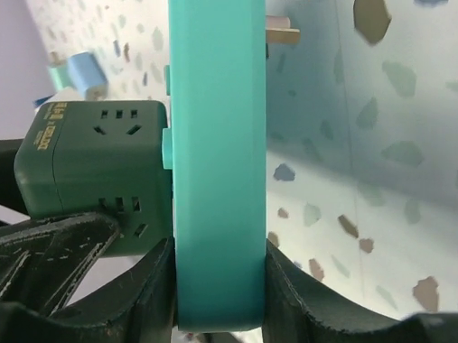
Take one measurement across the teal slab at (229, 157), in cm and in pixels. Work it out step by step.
True span ≈ 2.9 cm
Endpoints: (172, 157), (265, 157)
Span in the image = 265 − 172 = 93 px
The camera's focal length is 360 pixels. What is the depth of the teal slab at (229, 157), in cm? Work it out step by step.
Distance = focal length × true span ÷ span in the image = 360 × 2.9 ÷ 93 = 11.2 cm
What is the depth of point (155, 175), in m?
0.141
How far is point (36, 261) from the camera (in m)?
0.140
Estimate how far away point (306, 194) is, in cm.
19.8
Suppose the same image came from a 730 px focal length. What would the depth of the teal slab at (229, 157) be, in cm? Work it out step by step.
Distance = focal length × true span ÷ span in the image = 730 × 2.9 ÷ 93 = 22.8 cm
